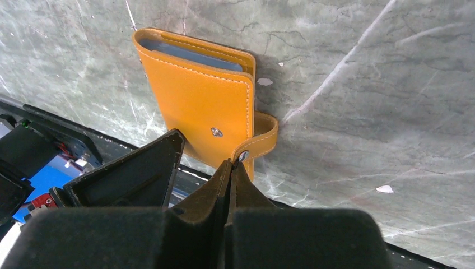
The lateral offset of the strap from the gripper fingertips is 0.016 metres to the right.
Relative to the end effector, the card holder @ (203,92) falls on the left.
